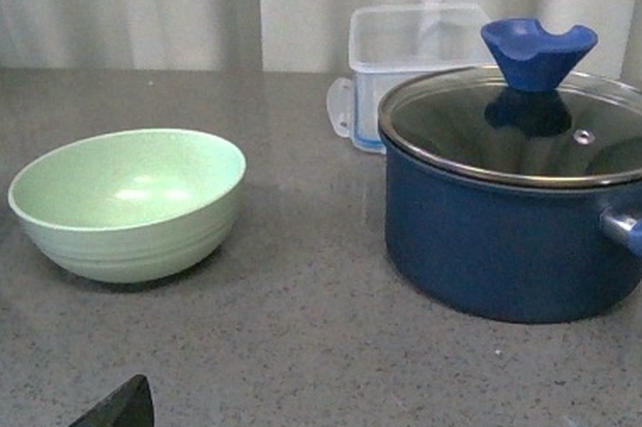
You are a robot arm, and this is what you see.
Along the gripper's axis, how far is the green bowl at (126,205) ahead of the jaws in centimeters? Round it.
The green bowl at (126,205) lies ahead of the gripper tips, along the gripper axis, by 33 cm.

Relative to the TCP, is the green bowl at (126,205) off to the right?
No.

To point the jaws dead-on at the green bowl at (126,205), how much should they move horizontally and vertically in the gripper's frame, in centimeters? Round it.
Aligning the claw with the green bowl at (126,205) in the end effector's frame takes 17 cm to the left and 14 cm down.

